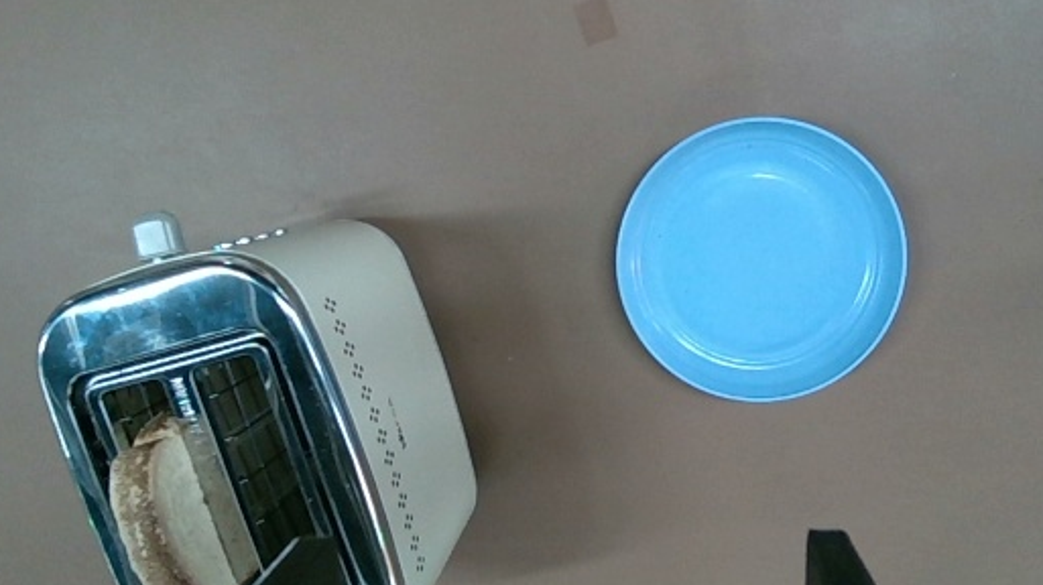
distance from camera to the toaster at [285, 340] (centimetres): 40.0
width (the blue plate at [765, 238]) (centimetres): 20.0
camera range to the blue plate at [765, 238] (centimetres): 55.7
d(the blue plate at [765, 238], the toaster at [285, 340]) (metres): 0.318
